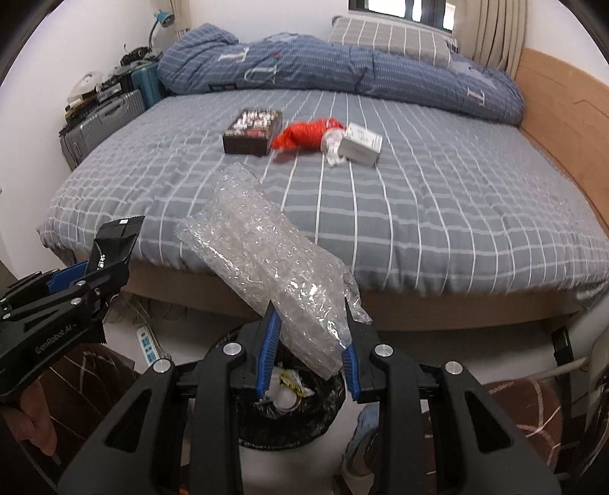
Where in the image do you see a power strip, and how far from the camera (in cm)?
(149, 345), 63.0 cm

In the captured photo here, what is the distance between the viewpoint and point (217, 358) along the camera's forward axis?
2.67 inches

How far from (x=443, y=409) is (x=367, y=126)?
0.618 meters

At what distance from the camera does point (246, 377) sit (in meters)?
0.064

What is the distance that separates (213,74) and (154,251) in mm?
967

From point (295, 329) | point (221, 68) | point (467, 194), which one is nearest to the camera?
point (295, 329)

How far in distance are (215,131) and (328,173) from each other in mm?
347

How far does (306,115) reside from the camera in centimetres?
59.5

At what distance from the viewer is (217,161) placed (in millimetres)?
398

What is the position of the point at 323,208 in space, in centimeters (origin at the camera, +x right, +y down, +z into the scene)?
(1.8, -5.2, 30.7)

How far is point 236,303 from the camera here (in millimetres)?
433

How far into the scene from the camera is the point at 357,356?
7.4cm

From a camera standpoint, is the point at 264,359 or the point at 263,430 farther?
the point at 263,430

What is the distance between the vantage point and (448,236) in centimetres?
29.7

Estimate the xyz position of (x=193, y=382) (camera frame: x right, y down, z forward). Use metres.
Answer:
(-0.038, 0.044, 0.061)

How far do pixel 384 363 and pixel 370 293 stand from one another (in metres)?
0.295

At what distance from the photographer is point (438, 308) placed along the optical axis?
378 millimetres

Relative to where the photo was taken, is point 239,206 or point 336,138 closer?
point 239,206
